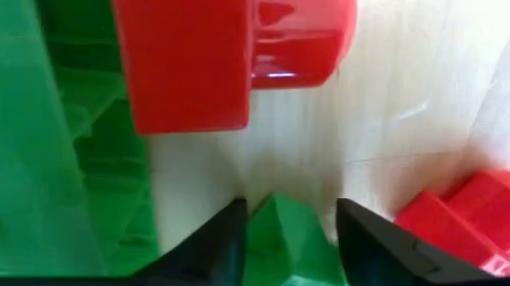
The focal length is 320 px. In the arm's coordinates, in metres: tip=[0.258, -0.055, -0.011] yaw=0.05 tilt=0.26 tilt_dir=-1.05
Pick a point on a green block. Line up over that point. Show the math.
Green block: pixel (285, 243)
Spot straight below the gripper: (292, 210)
Gap right in the image ≈ -0.006 m
Gap up in the image ≈ 0.007 m, after correcting for the viewing angle (in raw pixels, the point is below the landing spot)
Image right, in the arm's axes = (cos(yaw), sin(yaw)) = (cos(0.05), sin(0.05)) = (0.999, 0.050)
Image up, in the arm's axes = (-sin(yaw), cos(yaw)) = (-0.050, 0.999)
Move = gap right × image right + gap up × image up = -0.006 × (0.999, 0.050) + 0.007 × (-0.050, 0.999) = (-0.006, 0.007) m
Target = tip + move = (0.258, -0.055) + (-0.006, 0.007) = (0.252, -0.048) m
Distance to move = √((-0.006)² + 0.007²) = 0.009 m
Lined up before the move (within 0.02 m)? 0.009 < 0.02, so yes
